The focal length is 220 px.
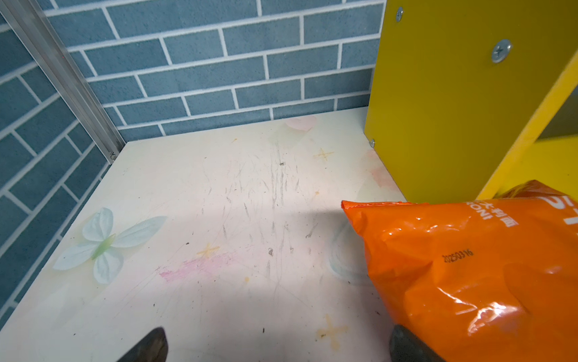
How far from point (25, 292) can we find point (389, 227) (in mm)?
411

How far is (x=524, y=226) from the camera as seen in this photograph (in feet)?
0.44

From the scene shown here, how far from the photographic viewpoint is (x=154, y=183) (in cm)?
31.2

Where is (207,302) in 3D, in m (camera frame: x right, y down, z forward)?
(-0.071, 0.099, 0.183)

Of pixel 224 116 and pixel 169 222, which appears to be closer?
pixel 169 222

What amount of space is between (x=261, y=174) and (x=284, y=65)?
0.647 feet

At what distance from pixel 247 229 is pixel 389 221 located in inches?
5.77

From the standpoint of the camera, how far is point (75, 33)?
341 mm

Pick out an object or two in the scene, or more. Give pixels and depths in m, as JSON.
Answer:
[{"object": "orange bag", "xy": [485, 281], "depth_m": 0.113}]

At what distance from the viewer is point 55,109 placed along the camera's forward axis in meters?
0.34

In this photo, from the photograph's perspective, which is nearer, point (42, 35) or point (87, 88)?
point (42, 35)

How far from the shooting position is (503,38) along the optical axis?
5.63 inches

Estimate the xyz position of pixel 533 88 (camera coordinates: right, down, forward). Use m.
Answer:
(0.124, -0.043, 0.128)

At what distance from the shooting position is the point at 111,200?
294 millimetres

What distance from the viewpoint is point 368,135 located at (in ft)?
1.12

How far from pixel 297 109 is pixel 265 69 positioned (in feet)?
0.29

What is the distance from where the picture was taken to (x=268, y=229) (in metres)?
0.24
